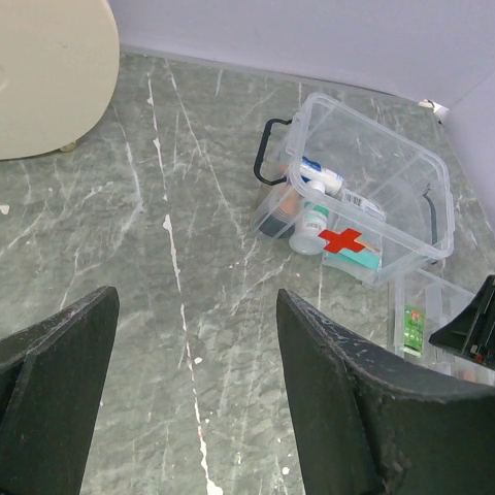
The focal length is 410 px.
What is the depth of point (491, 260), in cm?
67.9
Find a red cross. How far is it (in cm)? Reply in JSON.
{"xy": [338, 241], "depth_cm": 48.6}
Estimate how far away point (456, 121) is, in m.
0.84
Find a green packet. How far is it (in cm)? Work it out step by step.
Pixel: (414, 315)
Edge pixels: (415, 306), (415, 354)
Size in pixels = 354 − 306 = 48 px
True size ≈ 6.8 cm
Depth = focal length × true size / size in pixels = 410 × 6.8 / 48 = 58.1 cm
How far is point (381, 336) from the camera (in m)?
0.53
